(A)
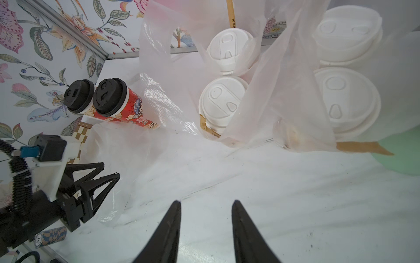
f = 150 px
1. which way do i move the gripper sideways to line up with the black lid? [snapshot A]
left
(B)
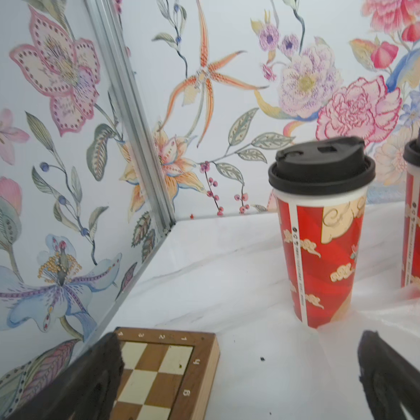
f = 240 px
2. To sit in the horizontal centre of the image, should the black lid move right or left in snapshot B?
left
